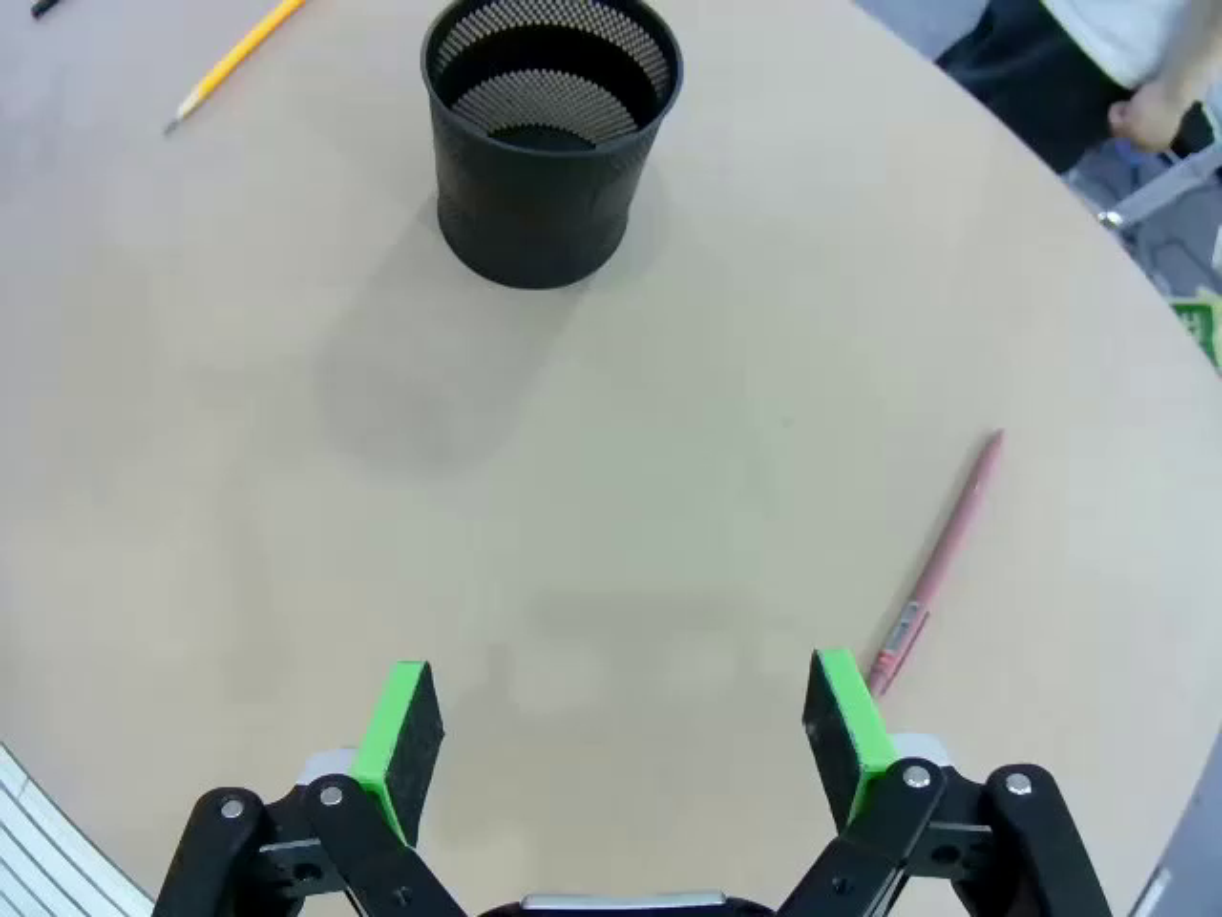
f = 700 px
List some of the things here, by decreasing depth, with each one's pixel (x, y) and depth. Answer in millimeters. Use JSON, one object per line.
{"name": "pink pen", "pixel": [913, 618], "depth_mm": 278}
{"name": "black mesh pen holder", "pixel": [547, 115], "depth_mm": 273}
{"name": "yellow pencil", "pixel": [207, 86], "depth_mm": 265}

